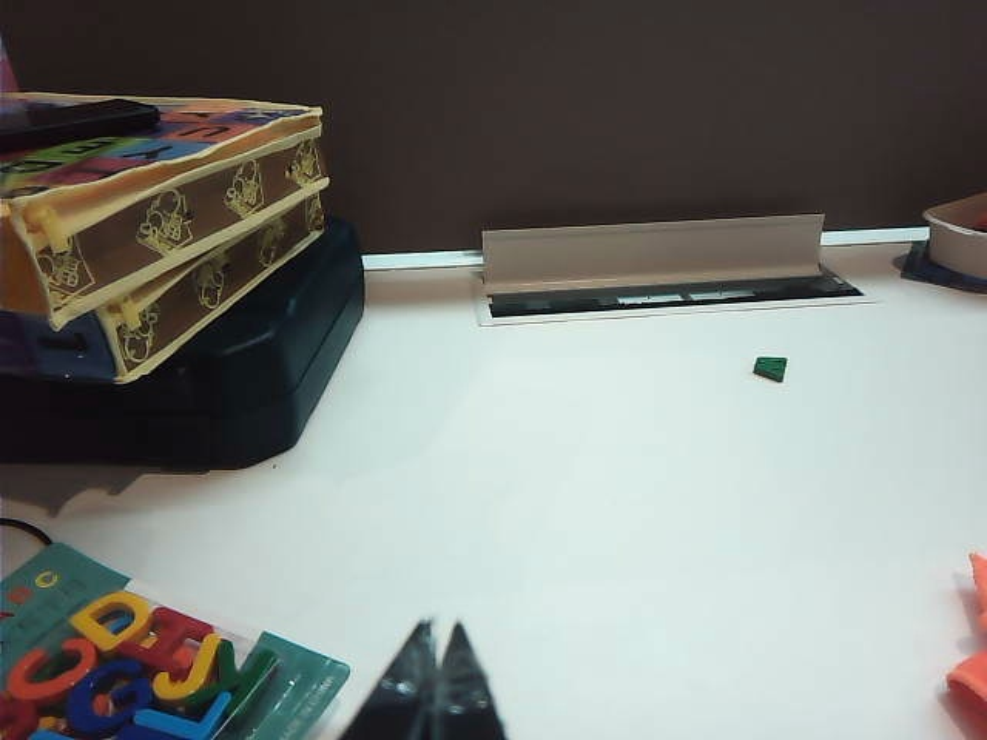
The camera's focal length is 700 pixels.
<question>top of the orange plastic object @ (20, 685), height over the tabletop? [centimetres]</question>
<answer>4.5</answer>
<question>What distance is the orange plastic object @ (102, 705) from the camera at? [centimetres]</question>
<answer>27.0</answer>
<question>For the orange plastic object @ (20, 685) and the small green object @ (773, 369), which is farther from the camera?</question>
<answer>small green object</answer>
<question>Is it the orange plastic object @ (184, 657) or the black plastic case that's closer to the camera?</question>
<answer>orange plastic object</answer>
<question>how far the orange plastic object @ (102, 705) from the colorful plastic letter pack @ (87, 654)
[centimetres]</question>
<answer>2.7</answer>
